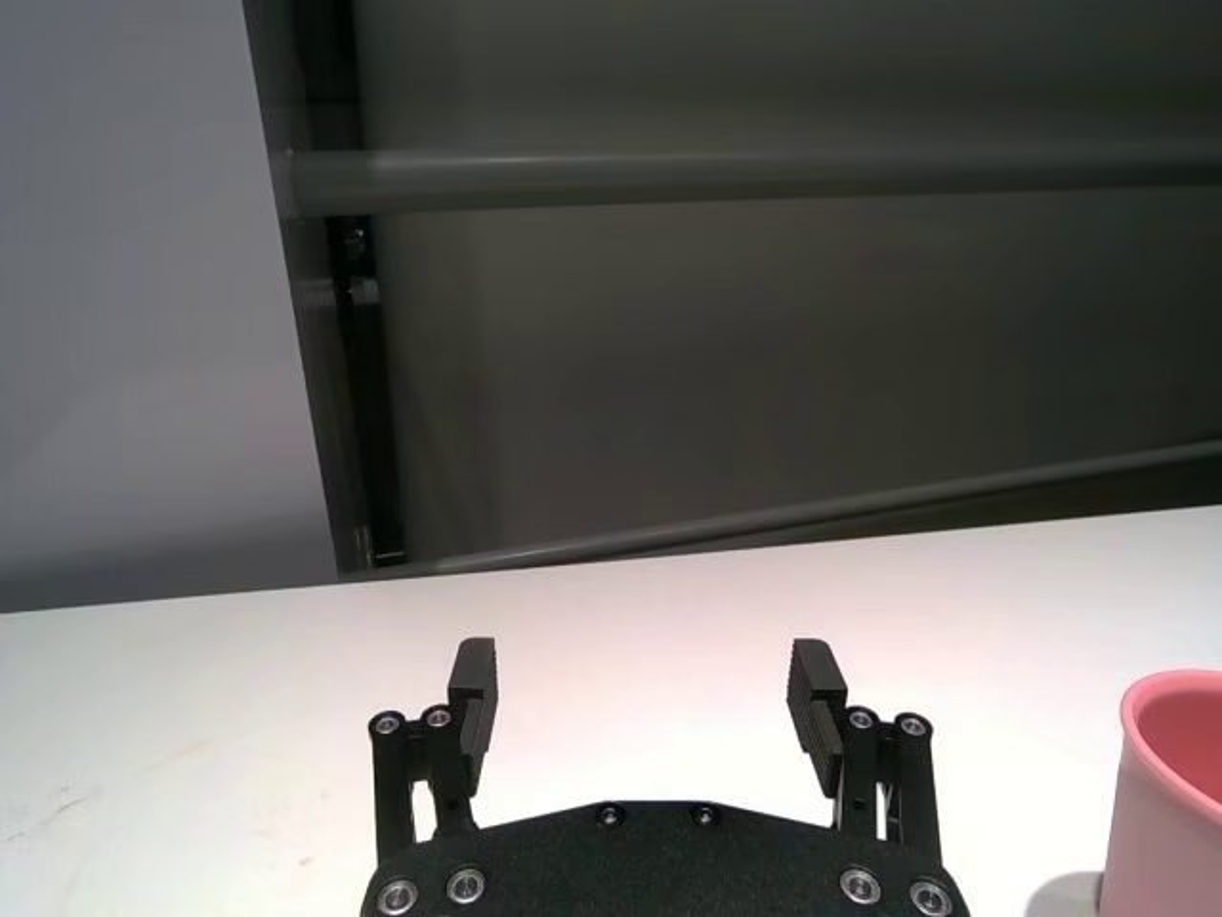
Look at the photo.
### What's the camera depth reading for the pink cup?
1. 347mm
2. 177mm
2

